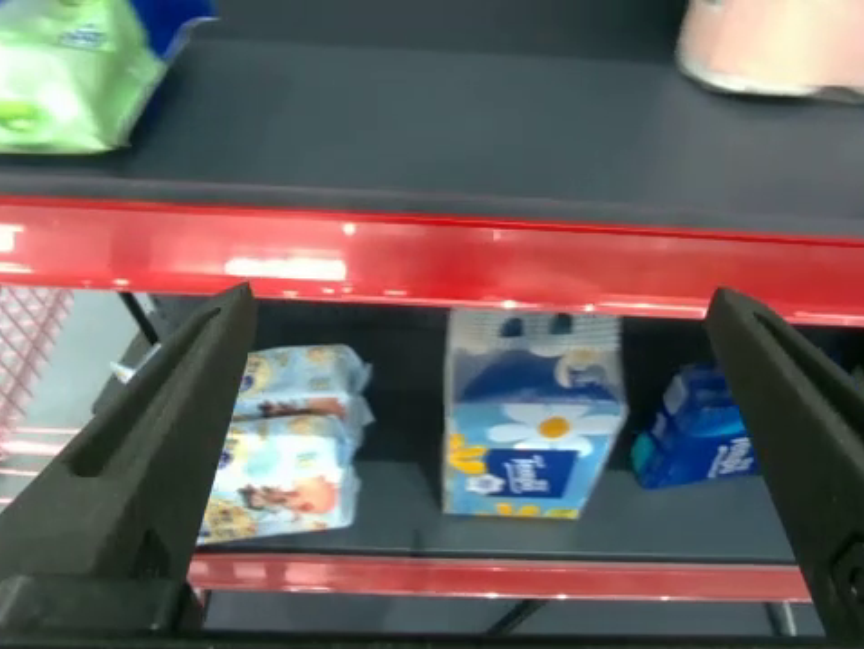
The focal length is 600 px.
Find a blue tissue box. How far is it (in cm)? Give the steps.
Location: (534, 378)
Endpoints: (447, 411), (624, 418)
Apparent size = sqrt((624 - 447)^2 + (418 - 411)^2) = 177 px
Actual size: about 14.1 cm
Distance = focal length * actual size / apparent size = 600 * 14.1 / 177 = 47.8 cm
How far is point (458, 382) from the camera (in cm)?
47.0
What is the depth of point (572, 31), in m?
0.384
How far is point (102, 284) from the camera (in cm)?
26.3
